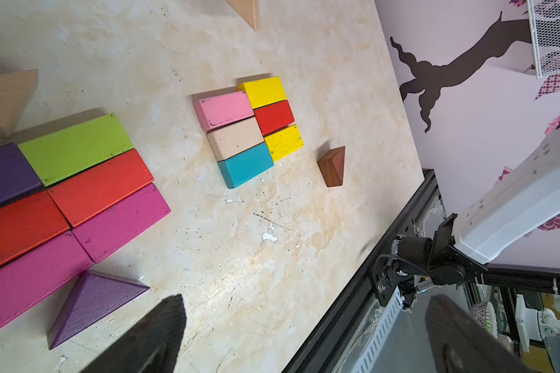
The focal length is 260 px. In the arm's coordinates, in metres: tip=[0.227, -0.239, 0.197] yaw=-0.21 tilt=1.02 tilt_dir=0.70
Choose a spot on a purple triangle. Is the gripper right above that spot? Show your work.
Purple triangle: pixel (101, 292)
Going straight down, the gripper lands at: (148, 272)
Offset right in the image: about -0.035 m
Offset up in the image: about -0.008 m
Image right, in the arm's axes = (cos(yaw), sin(yaw)) = (cos(-0.21), sin(-0.21)) = (0.978, -0.208)
Image up, in the arm's axes = (-sin(yaw), cos(yaw)) = (0.208, 0.978)
Move = offset right * image right + offset up * image up = -0.035 * (0.978, -0.208) + (-0.008) * (0.208, 0.978) = (-0.036, -0.001) m
Target = tip + move = (0.227, -0.239) + (-0.036, -0.001) = (0.191, -0.240) m
Length of the move = sqrt((-0.036)^2 + (-0.001)^2) = 0.036 m
Lined up (within 0.02 m)? 0.036 >= 0.02, so no
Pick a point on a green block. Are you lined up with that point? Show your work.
Green block: pixel (67, 151)
Going straight down, the gripper lands at: (148, 272)
Offset right in the image: about -0.067 m
Offset up in the image: about 0.081 m
Image right, in the arm's axes = (cos(yaw), sin(yaw)) = (cos(-0.21), sin(-0.21)) = (0.978, -0.208)
Image up, in the arm's axes = (-sin(yaw), cos(yaw)) = (0.208, 0.978)
Move = offset right * image right + offset up * image up = -0.067 * (0.978, -0.208) + 0.081 * (0.208, 0.978) = (-0.049, 0.093) m
Target = tip + move = (0.227, -0.239) + (-0.049, 0.093) = (0.178, -0.146) m
Length of the move = sqrt((-0.049)^2 + 0.093^2) = 0.105 m
Lined up (within 0.02 m)? 0.105 >= 0.02, so no
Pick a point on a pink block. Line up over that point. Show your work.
Pink block: pixel (12, 289)
Going straight down, the gripper lands at: (148, 272)
Offset right in the image: about -0.077 m
Offset up in the image: about -0.002 m
Image right, in the arm's axes = (cos(yaw), sin(yaw)) = (cos(-0.21), sin(-0.21)) = (0.978, -0.208)
Image up, in the arm's axes = (-sin(yaw), cos(yaw)) = (0.208, 0.978)
Move = offset right * image right + offset up * image up = -0.077 * (0.978, -0.208) + (-0.002) * (0.208, 0.978) = (-0.076, 0.014) m
Target = tip + move = (0.227, -0.239) + (-0.076, 0.014) = (0.151, -0.225) m
Length of the move = sqrt((-0.076)^2 + 0.014^2) = 0.077 m
Lined up before the move (within 0.02 m)? 0.077 >= 0.02, so no
